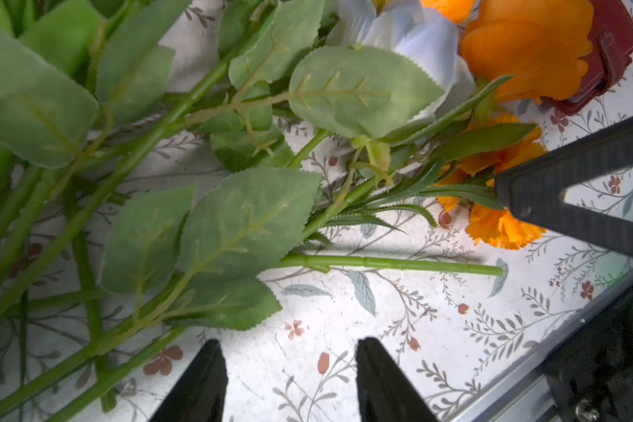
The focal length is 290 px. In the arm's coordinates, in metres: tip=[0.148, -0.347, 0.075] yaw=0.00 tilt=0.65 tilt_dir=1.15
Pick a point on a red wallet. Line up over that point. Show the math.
Red wallet: at (616, 40)
Going straight down, the gripper lands at: (265, 321)
Error right in the image ~ 0.273 m
Error up in the image ~ 0.170 m
Image right, in the arm's axes = (cos(yaw), sin(yaw)) = (cos(0.00), sin(0.00)) = (1.000, 0.000)
Image up, in the arm's axes = (-sin(yaw), cos(yaw)) = (0.000, 1.000)
Move = error right * image right + error up * image up = 0.273 * (1.000, 0.000) + 0.170 * (0.000, 1.000) = (0.273, 0.170) m
New position = tip + move = (0.148, -0.347) + (0.273, 0.170) = (0.421, -0.177) m
Distance to move = sqrt(0.273**2 + 0.170**2) = 0.322 m
Lined up before moving (within 0.02 m)? 0.322 >= 0.02, so no
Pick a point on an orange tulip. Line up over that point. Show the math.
Orange tulip: at (527, 36)
Going straight down, the gripper lands at: (265, 321)
Error right in the image ~ 0.140 m
Error up in the image ~ 0.135 m
Image right, in the arm's axes = (cos(yaw), sin(yaw)) = (cos(0.00), sin(0.00)) = (1.000, 0.000)
Image up, in the arm's axes = (-sin(yaw), cos(yaw)) = (0.000, 1.000)
Move = error right * image right + error up * image up = 0.140 * (1.000, 0.000) + 0.135 * (0.000, 1.000) = (0.140, 0.135) m
New position = tip + move = (0.148, -0.347) + (0.140, 0.135) = (0.288, -0.212) m
Distance to move = sqrt(0.140**2 + 0.135**2) = 0.194 m
Lined up before moving (within 0.02 m)? 0.194 >= 0.02, so no
